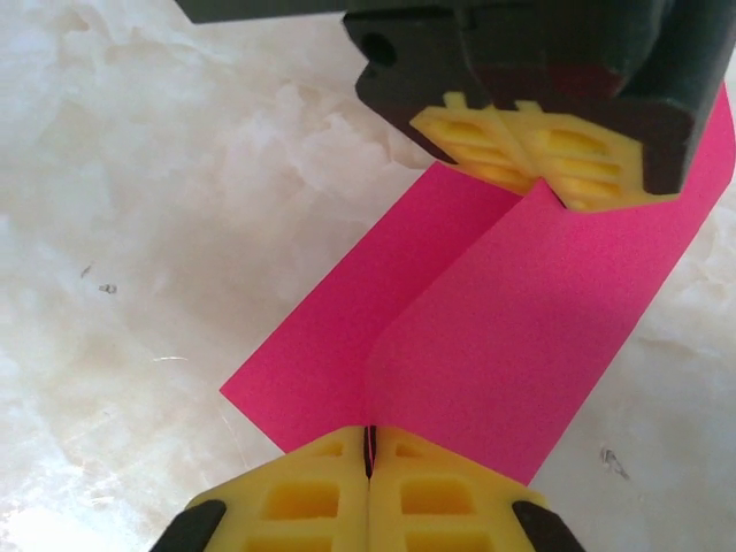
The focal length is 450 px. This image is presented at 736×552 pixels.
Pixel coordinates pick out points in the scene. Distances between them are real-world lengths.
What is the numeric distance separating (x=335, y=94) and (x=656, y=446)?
0.173m

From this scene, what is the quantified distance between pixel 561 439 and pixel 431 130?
0.120m

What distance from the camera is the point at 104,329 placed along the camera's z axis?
148 mm

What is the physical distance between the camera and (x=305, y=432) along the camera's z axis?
0.144 meters

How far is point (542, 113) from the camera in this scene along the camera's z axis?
5.7cm

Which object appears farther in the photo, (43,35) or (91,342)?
(43,35)

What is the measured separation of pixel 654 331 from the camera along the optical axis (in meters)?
0.164

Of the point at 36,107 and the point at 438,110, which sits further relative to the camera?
the point at 36,107

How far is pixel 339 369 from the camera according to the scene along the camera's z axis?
14.9cm

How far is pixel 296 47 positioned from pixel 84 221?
0.104m

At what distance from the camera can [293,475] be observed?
0.070 m

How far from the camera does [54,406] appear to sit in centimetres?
14.1

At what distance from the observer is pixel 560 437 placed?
0.478 ft

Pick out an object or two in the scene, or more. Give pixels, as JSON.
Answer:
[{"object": "paper", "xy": [506, 335]}]

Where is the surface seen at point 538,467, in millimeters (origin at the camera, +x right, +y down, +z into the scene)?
(54, 59, 143)

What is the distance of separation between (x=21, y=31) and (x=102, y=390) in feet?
0.468

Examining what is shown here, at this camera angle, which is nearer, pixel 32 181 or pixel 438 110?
pixel 438 110

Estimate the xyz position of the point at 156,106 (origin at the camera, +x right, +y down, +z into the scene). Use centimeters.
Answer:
(-8.0, -6.6, 17.0)
